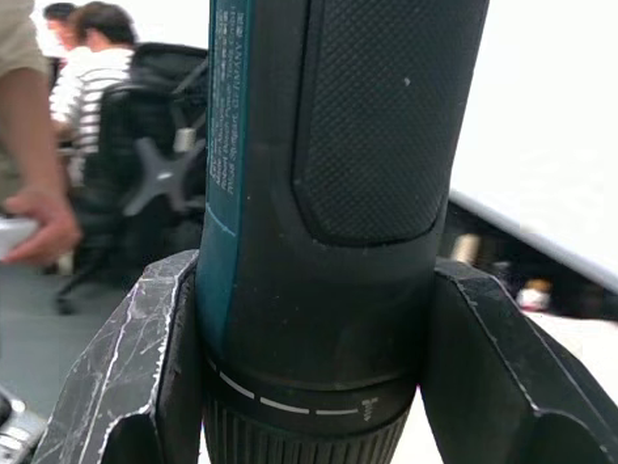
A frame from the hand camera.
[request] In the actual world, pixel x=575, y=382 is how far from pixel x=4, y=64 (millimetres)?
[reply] ~777mm
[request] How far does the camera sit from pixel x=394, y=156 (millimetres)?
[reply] ~65mm
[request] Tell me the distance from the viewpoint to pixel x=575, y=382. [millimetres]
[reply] ~65mm
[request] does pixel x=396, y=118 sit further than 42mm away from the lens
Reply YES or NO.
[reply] YES
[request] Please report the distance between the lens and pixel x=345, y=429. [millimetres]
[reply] ~81mm
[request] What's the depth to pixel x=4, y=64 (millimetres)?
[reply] ~657mm
